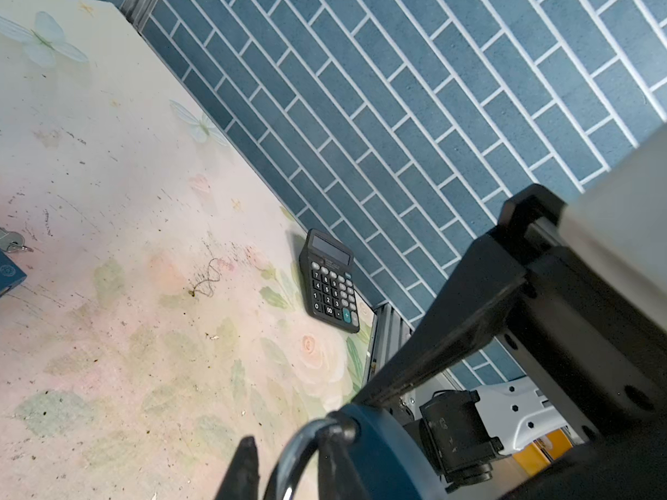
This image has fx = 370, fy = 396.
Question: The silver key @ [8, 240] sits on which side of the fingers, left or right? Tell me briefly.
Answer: Left, judging by the image.

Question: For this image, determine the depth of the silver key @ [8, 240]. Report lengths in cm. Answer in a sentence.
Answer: The depth is 30.7 cm.

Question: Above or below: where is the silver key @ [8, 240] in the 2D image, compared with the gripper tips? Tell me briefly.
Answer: In the 2D image, the silver key @ [8, 240] is above the gripper tips.

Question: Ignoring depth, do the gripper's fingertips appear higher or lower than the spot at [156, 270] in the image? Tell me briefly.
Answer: In the image, the gripper's fingertips appear lower than the spot at [156, 270].

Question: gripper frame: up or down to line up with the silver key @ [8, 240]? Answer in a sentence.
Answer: It's down in the gripper's frame.

